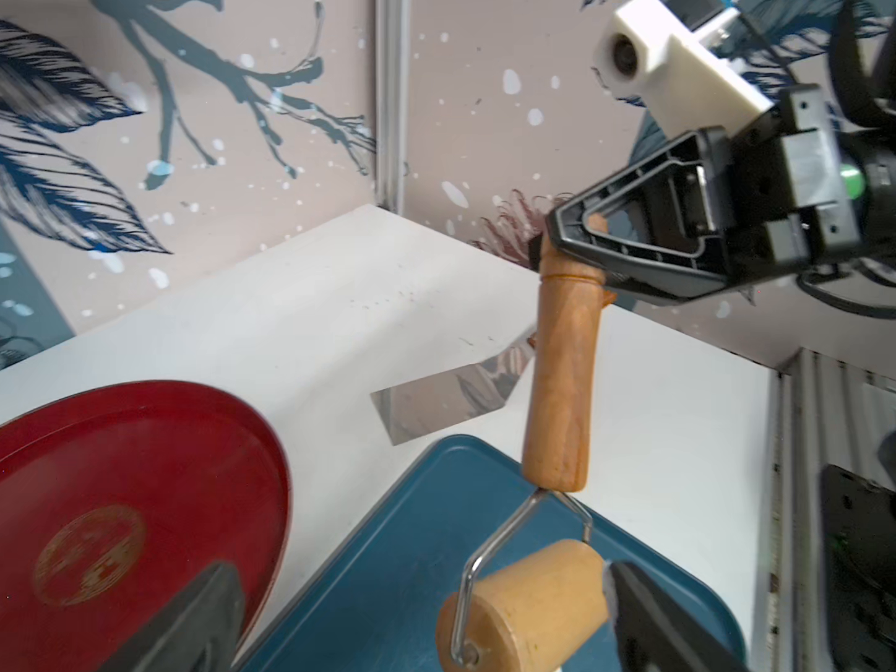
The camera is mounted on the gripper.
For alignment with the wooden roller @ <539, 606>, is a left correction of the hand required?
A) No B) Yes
A
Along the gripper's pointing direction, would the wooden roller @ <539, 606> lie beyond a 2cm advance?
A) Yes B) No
A
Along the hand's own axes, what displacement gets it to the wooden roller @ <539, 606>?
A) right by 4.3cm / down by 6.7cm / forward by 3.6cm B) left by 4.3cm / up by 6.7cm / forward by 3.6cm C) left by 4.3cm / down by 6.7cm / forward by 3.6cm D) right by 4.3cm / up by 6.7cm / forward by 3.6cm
A
